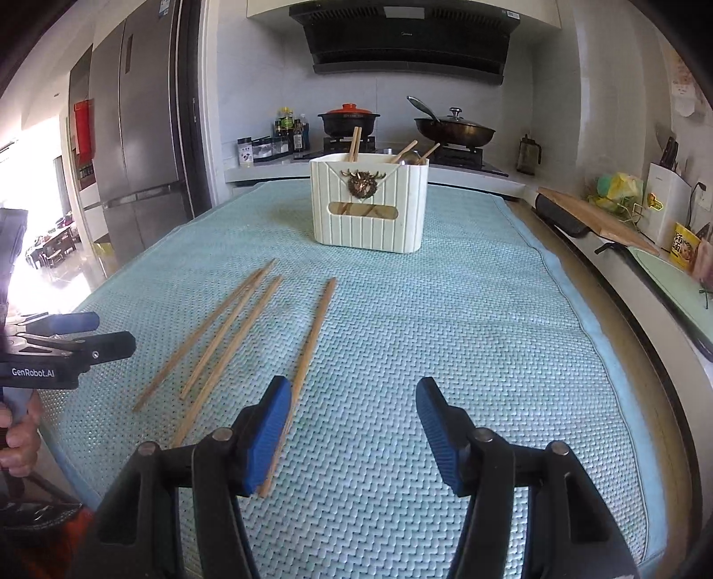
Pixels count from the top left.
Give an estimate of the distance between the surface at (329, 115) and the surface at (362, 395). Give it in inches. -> 41.9 in
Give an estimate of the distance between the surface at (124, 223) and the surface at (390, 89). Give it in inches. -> 60.1 in
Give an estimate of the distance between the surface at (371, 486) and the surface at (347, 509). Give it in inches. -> 0.8 in
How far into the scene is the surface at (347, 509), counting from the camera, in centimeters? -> 12.6 cm
